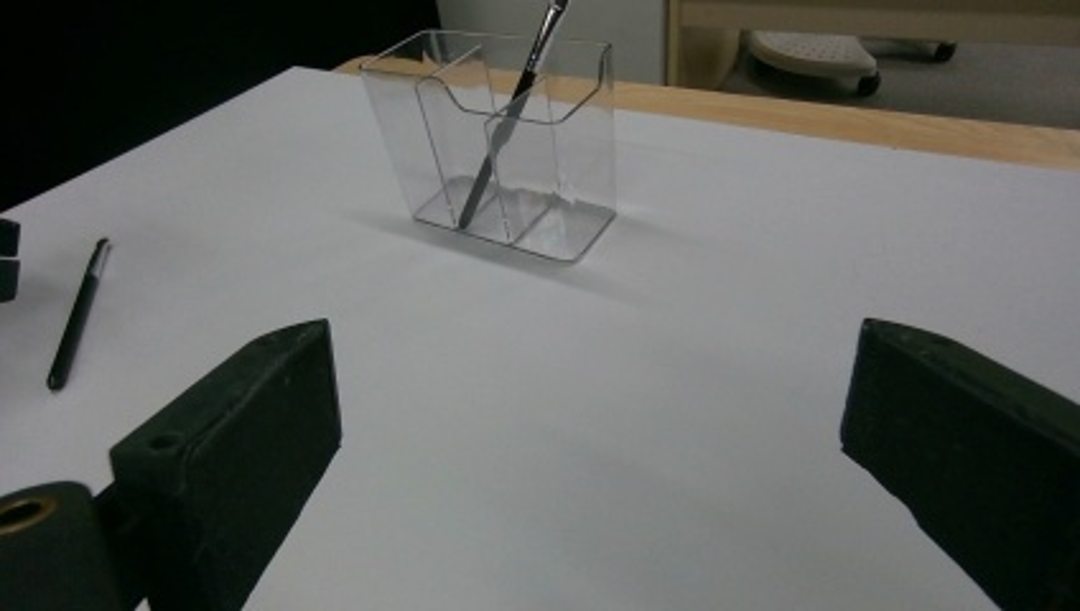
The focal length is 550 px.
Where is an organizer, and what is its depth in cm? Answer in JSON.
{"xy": [439, 82], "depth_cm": 27.3}
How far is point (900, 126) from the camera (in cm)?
40.5
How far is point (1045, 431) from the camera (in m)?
0.060
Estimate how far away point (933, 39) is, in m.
1.140
